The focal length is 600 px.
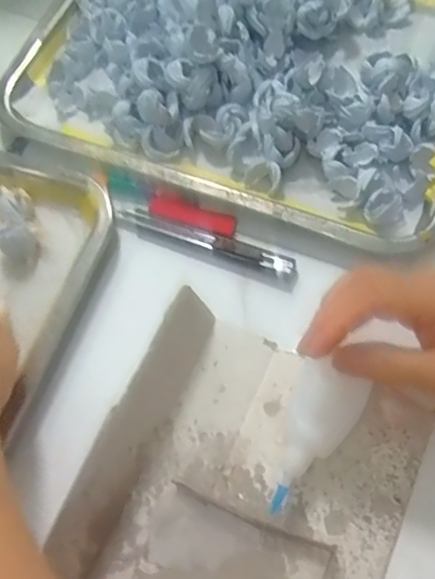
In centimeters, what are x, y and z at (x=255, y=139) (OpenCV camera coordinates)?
(2.9, -10.8, 44.5)

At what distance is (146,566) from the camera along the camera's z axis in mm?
337

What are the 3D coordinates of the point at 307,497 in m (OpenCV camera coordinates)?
(0.054, 0.125, 0.346)

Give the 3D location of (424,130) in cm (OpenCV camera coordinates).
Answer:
(15.3, -11.6, 43.4)

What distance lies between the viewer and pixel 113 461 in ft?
1.113

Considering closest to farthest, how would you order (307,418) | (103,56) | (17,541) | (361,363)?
(17,541)
(361,363)
(307,418)
(103,56)

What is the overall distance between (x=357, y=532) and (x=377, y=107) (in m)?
0.294

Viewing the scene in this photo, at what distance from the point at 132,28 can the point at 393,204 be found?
9.62 inches

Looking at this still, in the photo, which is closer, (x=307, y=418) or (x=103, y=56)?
(x=307, y=418)

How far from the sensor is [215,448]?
14.31 inches

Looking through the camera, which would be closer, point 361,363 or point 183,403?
point 361,363

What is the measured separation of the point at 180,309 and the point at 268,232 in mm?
103

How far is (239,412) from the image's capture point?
373mm

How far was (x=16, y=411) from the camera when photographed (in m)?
0.369

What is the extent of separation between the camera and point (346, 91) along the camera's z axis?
1.458 ft

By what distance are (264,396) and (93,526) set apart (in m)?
0.125

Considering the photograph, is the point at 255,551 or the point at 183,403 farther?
the point at 183,403

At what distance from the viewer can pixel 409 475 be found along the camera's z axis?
0.341m

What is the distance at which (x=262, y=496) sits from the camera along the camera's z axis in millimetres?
348

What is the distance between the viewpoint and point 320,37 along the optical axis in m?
0.468

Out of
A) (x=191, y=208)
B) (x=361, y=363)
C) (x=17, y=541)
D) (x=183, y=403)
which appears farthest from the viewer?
(x=191, y=208)

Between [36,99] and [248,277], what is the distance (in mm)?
222

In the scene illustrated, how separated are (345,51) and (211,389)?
295 millimetres
